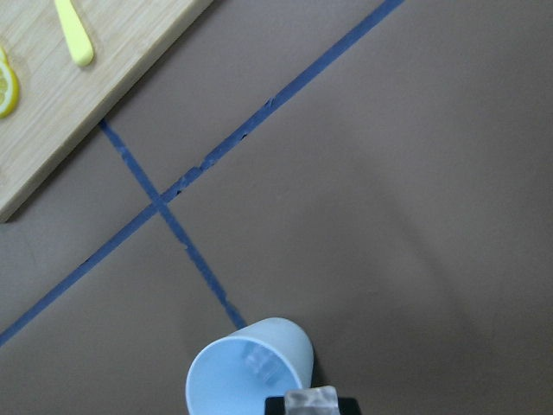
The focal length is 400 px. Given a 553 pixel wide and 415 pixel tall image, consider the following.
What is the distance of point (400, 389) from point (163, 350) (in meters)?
0.200

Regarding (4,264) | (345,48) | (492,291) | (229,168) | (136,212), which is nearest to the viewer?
(492,291)

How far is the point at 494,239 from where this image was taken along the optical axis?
0.278m

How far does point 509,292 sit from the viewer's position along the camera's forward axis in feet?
0.905

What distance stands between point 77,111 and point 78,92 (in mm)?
18

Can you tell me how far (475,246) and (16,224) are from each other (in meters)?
0.417

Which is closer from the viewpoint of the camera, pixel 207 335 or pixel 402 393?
pixel 402 393

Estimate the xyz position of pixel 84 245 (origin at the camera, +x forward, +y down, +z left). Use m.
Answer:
(0.375, 0.037, 0.182)

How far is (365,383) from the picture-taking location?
304 mm

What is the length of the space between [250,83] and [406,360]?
9.73 inches

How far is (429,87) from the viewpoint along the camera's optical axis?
28.9 cm

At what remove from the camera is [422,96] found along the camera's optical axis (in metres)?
0.290

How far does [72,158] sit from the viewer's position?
37.8 cm

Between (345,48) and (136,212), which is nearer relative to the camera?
(345,48)

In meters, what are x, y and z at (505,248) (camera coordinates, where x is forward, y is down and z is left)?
(0.276, 0.029, -0.158)

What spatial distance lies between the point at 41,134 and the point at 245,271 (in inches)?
9.05

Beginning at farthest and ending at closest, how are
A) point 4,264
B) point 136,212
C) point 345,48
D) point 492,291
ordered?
point 4,264 → point 136,212 → point 345,48 → point 492,291

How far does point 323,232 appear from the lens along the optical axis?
0.312 metres

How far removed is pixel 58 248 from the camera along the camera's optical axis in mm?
384

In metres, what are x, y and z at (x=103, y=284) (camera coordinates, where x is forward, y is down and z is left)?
(0.370, 0.073, 0.161)

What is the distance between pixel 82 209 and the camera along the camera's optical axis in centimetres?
37.5

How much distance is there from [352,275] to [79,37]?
308 mm

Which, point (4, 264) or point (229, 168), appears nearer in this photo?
point (229, 168)
